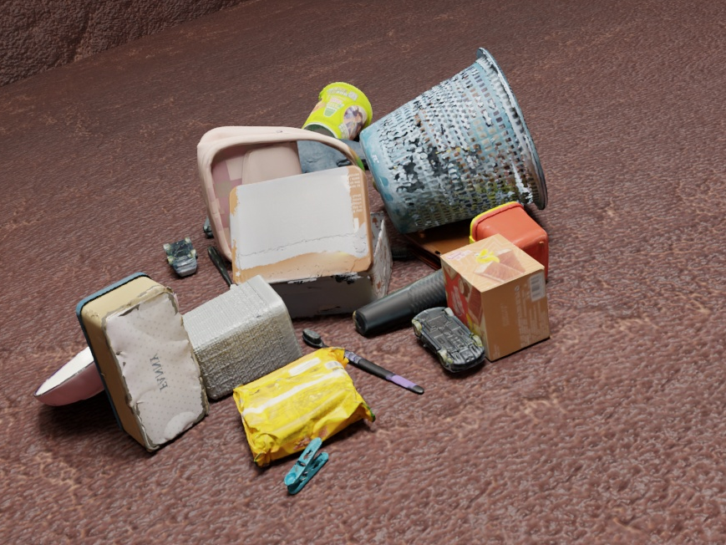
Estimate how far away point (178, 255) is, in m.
1.13
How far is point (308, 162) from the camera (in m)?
1.25
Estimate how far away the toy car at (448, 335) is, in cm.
84.0
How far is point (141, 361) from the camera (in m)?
0.76
